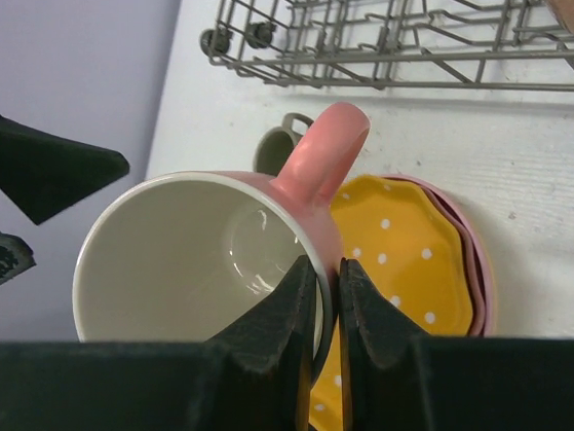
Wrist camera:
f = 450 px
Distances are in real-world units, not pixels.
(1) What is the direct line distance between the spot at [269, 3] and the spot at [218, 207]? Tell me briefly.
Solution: About 47.4 centimetres apart.
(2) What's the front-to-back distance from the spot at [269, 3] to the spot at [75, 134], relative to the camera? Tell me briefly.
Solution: Roughly 15.9 centimetres.
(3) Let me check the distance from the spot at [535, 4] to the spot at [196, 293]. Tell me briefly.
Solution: About 31.6 centimetres.
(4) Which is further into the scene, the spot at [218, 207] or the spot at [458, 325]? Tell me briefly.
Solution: My answer is the spot at [458, 325].
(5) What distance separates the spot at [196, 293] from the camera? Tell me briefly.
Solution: Somewhere near 17.8 centimetres.
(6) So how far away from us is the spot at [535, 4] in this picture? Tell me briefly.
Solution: It's 30.9 centimetres away.
